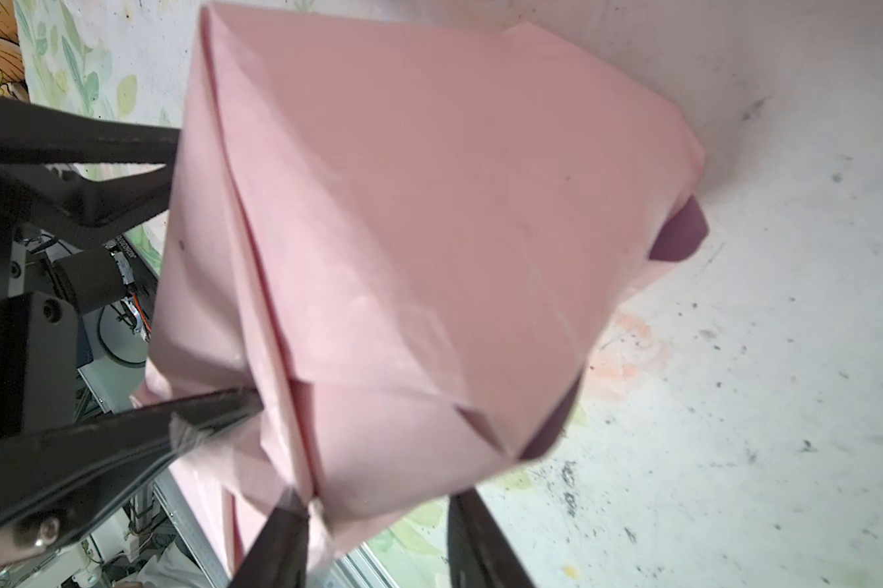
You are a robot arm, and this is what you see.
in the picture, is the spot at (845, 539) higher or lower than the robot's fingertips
Lower
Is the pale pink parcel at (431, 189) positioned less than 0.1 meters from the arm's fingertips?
Yes
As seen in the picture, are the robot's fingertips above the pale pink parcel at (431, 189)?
No
